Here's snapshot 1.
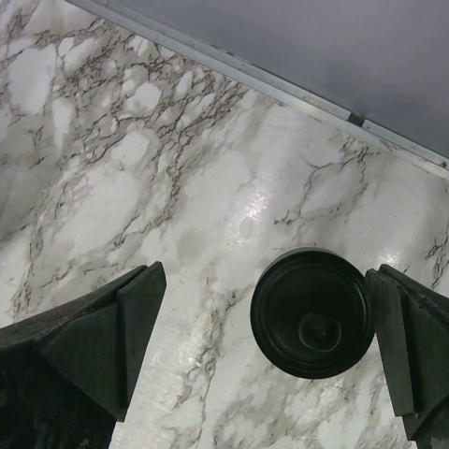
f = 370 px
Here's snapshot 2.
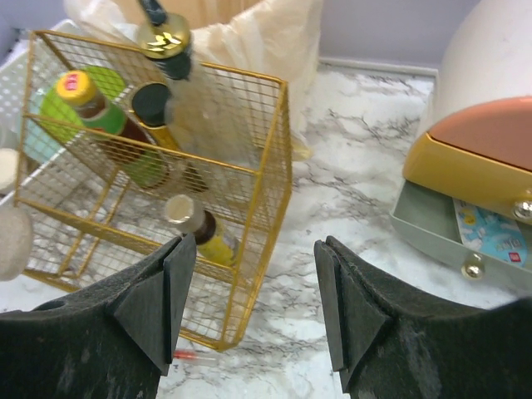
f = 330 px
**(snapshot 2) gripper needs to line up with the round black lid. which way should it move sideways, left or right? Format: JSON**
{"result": "left"}

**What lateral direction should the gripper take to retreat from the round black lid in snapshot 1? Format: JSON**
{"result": "left"}

